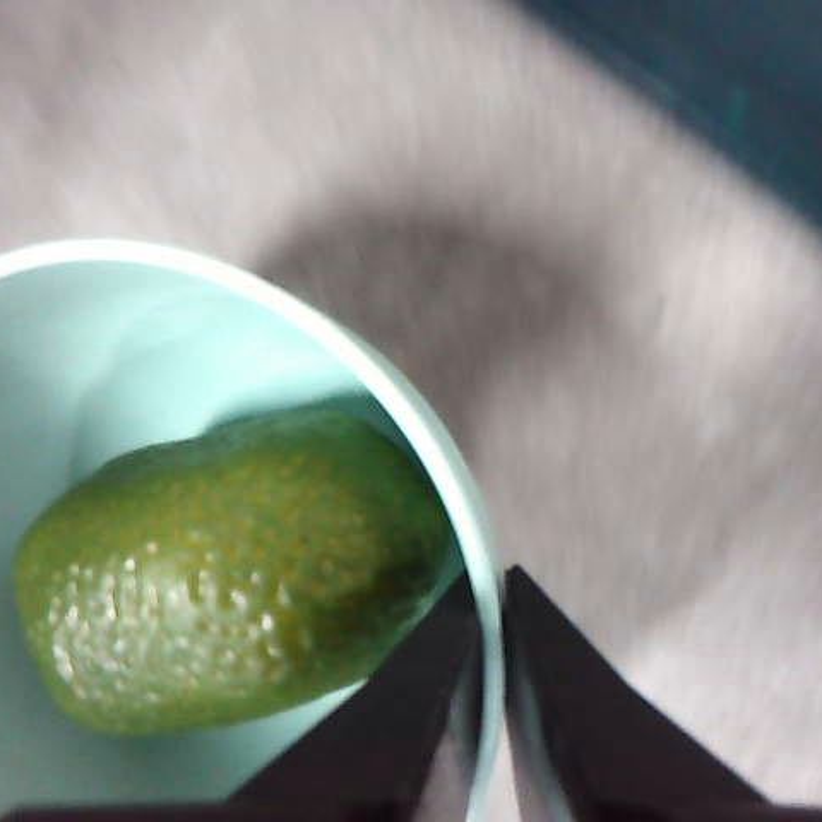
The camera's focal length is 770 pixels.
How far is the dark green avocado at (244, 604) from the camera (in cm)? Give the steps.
Actual size ≈ 4.8 cm
Edges: (193, 440), (277, 711)
Size in pixels = √((277 − 193)² + (711 − 440)²) = 284 px
Depth = focal length × actual size ÷ size in pixels = 770 × 4.8 ÷ 284 = 13.0 cm
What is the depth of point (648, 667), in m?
0.167
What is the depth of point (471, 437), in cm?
16.9
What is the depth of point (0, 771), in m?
0.148
